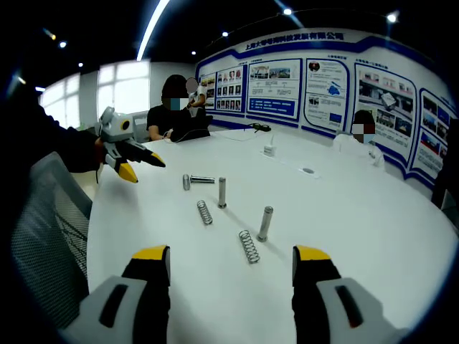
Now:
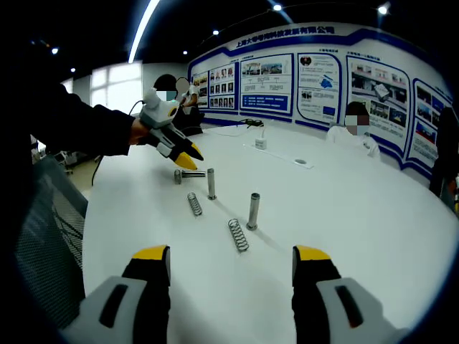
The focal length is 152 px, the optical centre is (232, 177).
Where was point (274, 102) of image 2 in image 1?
[281, 107]
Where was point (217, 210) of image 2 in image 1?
[227, 219]
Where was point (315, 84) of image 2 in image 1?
[322, 90]
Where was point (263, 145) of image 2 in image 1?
[272, 152]
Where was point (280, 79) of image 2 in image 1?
[288, 84]
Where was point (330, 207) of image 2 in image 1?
[337, 219]
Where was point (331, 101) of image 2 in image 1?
[338, 108]
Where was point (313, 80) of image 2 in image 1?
[320, 86]
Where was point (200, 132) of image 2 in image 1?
[207, 134]
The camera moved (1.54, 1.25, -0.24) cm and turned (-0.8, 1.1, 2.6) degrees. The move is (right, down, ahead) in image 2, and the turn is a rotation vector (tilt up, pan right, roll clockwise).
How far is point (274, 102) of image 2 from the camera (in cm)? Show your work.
In image 1: (281, 107)
Lens distortion: too large to triangulate
Estimated depth ≈ 224.8 cm
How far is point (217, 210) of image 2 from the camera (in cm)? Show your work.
In image 1: (227, 219)
Lens distortion: small
With the camera's turn undone = (227, 219) rotated by (0.8, -1.1, -2.6) degrees = (226, 217)
Parallax in x = 226 − 217 = 9 px, too small to triangulate
Estimated depth ≈ 24.9 cm
